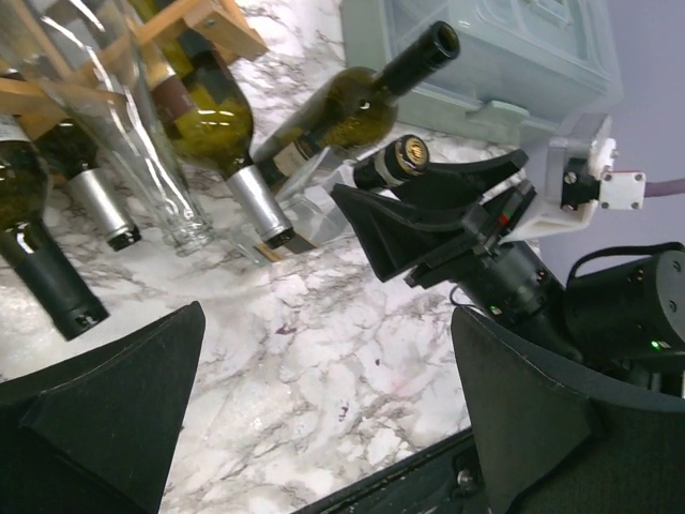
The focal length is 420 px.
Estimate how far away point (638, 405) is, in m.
0.064
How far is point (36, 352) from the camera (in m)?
0.374
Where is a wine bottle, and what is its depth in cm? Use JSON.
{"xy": [350, 112], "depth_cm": 36.2}
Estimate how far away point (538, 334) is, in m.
0.272
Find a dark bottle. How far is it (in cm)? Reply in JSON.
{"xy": [65, 145], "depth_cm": 33.4}
